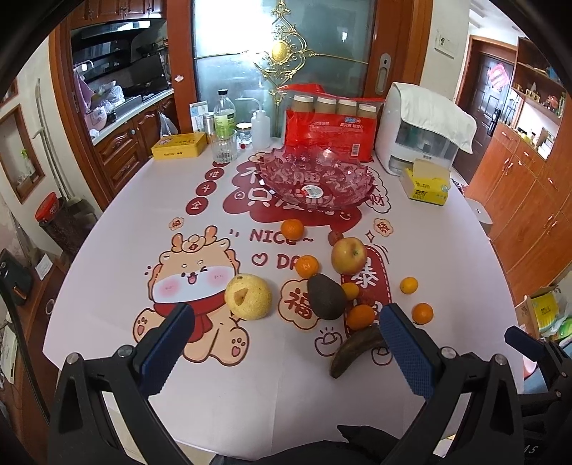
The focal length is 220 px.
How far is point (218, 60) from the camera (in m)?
0.538
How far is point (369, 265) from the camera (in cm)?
40.1
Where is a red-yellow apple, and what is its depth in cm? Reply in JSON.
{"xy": [348, 252], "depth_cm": 35.1}
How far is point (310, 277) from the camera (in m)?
0.348
